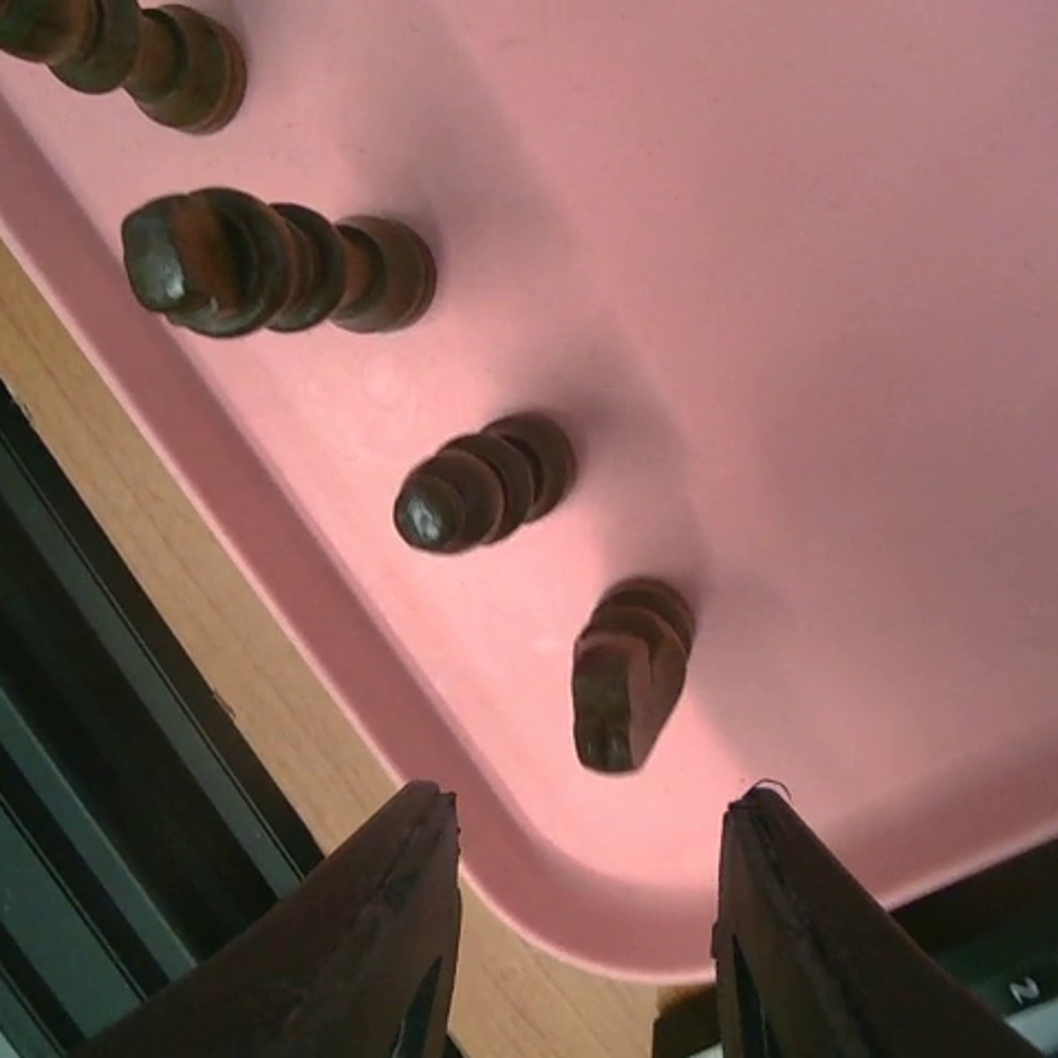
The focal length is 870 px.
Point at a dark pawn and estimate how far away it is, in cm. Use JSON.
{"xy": [494, 479], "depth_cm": 10.5}
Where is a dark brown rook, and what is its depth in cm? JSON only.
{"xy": [225, 263], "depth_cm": 8.8}
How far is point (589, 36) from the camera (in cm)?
12.1
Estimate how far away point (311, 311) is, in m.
0.10
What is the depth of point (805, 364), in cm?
12.6
